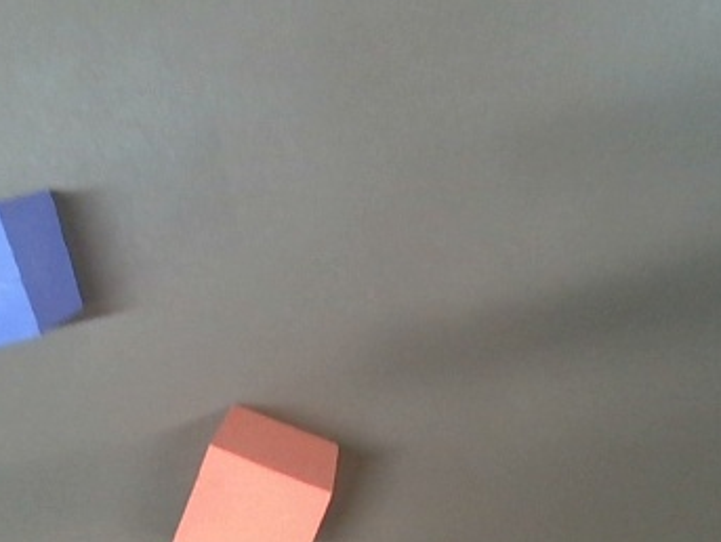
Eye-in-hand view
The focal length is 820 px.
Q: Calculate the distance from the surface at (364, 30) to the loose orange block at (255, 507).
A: roughly 223 millimeters
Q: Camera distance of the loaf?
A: not in view
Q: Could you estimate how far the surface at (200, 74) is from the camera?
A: roughly 389 millimeters
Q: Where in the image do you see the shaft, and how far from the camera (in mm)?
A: can't see any shaft
